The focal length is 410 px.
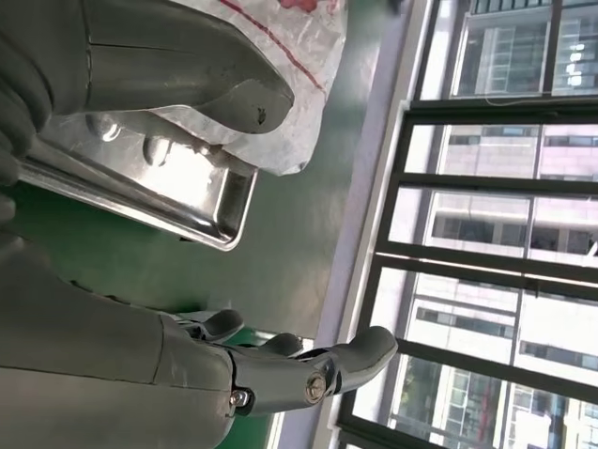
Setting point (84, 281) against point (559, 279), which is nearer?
point (84, 281)

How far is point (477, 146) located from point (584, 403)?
1765 millimetres

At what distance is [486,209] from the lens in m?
2.867

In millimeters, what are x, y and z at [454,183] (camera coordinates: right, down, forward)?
(1141, -299, 3001)

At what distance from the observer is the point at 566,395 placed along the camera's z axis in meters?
2.341

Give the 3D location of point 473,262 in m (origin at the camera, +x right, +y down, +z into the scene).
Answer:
(1.197, 0.262, 2.802)

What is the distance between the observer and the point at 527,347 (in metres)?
2.520

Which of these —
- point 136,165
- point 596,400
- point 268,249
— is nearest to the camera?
point 136,165

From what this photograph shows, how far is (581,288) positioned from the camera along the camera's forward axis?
2475 millimetres

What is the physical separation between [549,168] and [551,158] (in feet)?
0.247

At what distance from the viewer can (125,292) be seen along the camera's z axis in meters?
0.335

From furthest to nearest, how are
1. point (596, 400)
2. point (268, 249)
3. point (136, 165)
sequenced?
point (596, 400) > point (268, 249) > point (136, 165)

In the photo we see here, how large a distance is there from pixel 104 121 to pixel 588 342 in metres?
2.912

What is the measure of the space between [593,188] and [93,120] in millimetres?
3087

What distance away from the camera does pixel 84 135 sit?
0.221m

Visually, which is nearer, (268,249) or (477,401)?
(268,249)

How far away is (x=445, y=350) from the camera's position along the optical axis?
272.5cm

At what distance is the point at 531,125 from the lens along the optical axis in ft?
9.423

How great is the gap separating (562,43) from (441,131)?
0.994m

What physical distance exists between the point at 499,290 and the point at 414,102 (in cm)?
154.5

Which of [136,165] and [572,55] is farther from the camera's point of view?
[572,55]

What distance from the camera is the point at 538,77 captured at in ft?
9.671

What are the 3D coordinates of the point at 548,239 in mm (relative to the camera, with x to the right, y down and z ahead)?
(1607, 101, 2634)
